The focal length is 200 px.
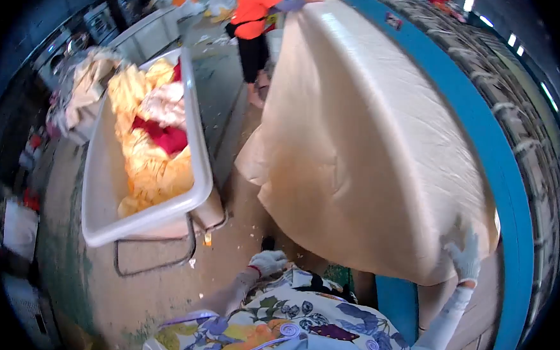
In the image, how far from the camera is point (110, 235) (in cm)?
58.3

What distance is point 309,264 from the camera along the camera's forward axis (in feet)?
4.036

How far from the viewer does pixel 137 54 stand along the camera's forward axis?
1.952m

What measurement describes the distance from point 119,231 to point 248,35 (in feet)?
4.772

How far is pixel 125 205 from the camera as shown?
815 mm

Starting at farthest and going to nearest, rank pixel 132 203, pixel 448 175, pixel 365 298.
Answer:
1. pixel 365 298
2. pixel 132 203
3. pixel 448 175

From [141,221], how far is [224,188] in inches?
34.57

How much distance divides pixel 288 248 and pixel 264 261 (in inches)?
32.67

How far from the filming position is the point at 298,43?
1362 mm

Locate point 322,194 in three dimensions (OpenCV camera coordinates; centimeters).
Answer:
(30.6, 14.3, 139.6)

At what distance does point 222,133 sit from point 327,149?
935 mm

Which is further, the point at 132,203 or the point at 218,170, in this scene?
the point at 218,170

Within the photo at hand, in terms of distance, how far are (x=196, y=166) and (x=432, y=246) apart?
30.75 inches

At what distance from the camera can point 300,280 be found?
0.439 meters

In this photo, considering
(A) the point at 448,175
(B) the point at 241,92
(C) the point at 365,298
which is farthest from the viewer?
(B) the point at 241,92

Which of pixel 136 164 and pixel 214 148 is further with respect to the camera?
pixel 214 148

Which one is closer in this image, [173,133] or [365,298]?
[173,133]

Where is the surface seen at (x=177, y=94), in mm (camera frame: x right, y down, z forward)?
(-640, -502, 1023)

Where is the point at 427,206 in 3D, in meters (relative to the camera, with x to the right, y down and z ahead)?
(0.396, 0.089, 0.411)

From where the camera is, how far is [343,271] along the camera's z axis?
1250 millimetres

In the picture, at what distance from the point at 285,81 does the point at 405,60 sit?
43.43 inches

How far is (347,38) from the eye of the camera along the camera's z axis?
750 mm

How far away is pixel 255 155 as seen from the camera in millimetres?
1614
